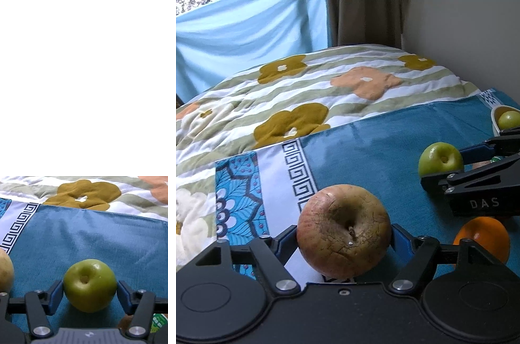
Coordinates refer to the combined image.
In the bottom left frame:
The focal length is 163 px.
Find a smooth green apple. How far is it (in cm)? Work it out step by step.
Pixel: (90, 285)
Edge pixels: (65, 295), (115, 276)
Size in the image = √((115 − 65)² + (295 − 276)²) = 53 px
True size ≈ 4.5 cm
Depth = focal length × true size / size in the image = 163 × 4.5 / 53 = 13.8 cm
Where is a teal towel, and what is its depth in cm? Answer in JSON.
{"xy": [108, 246], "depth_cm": 22.2}
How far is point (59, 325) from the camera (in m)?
0.161
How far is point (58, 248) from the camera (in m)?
0.224
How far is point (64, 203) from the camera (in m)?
0.590
